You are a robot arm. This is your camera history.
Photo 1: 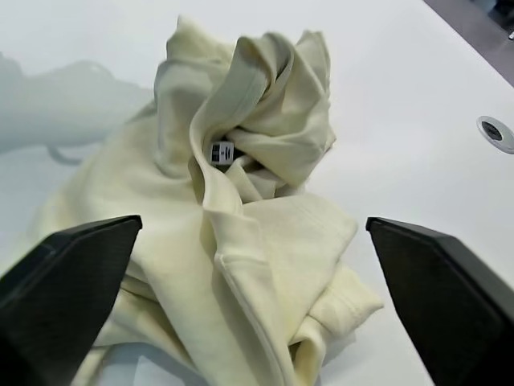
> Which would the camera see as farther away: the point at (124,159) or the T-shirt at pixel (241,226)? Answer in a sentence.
Seen from the camera, of the point at (124,159) and the T-shirt at pixel (241,226) the further one is the point at (124,159).
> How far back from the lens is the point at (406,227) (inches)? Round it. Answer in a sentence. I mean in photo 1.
The point at (406,227) is at a depth of 3 inches.
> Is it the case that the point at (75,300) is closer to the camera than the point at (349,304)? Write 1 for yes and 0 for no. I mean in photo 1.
1
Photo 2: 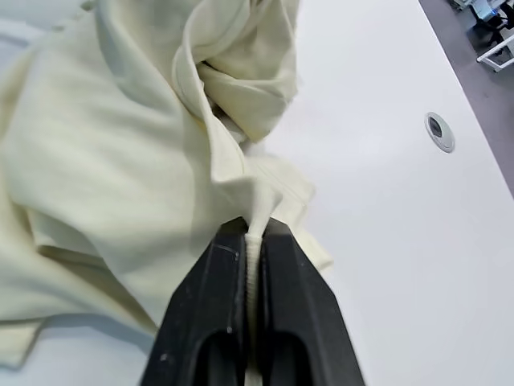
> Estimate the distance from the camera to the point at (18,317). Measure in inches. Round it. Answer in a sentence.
The z-distance from the camera to the point at (18,317) is 4 inches.
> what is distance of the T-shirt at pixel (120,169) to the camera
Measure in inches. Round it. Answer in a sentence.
The estimated depth of the T-shirt at pixel (120,169) from the camera is 5 inches.
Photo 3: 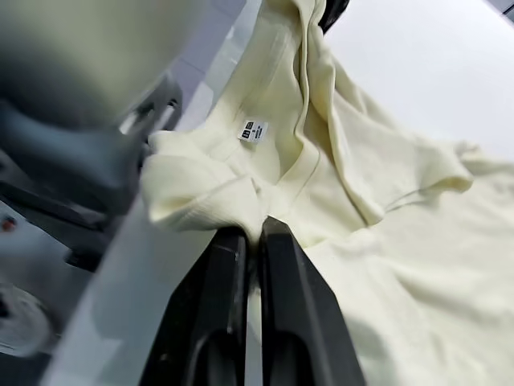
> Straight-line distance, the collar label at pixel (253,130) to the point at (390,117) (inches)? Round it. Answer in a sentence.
The real-world distance between the collar label at pixel (253,130) and the point at (390,117) is approximately 6 inches.
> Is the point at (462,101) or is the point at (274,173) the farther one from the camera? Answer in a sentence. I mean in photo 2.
Looking at the point at (462,101) and the point at (274,173), the one further back is the point at (462,101).
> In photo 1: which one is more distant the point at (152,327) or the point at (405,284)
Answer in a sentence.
Between the point at (152,327) and the point at (405,284), the greater distance from the camera belongs to the point at (152,327).
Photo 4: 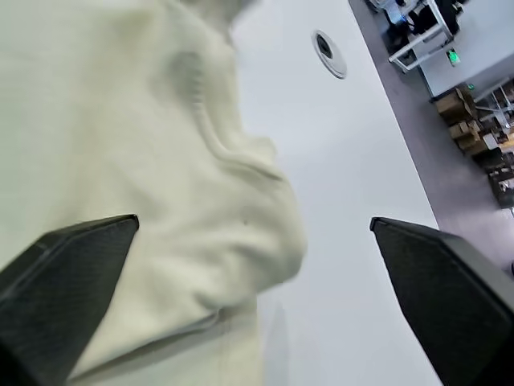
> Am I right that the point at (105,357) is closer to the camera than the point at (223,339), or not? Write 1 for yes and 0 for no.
1
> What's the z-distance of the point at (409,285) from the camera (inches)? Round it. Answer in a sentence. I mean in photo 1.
Measured from the camera, the point at (409,285) is 3 inches away.
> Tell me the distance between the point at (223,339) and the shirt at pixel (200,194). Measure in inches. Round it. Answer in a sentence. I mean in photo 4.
The point at (223,339) and the shirt at pixel (200,194) are 3 inches apart.
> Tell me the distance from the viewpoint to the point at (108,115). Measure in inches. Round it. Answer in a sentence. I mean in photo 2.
The distance from the camera to the point at (108,115) is 5 inches.
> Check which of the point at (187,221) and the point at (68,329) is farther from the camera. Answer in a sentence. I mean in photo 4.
Depth comparison of the point at (187,221) and the point at (68,329): the farther is the point at (187,221).
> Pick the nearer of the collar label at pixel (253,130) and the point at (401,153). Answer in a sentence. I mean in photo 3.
Between the point at (401,153) and the collar label at pixel (253,130), the nearer to the camera turns out to be the collar label at pixel (253,130).
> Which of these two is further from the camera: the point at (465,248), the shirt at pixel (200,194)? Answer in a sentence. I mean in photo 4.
Comparing the point at (465,248) with the shirt at pixel (200,194), the object at greater depth is the shirt at pixel (200,194).
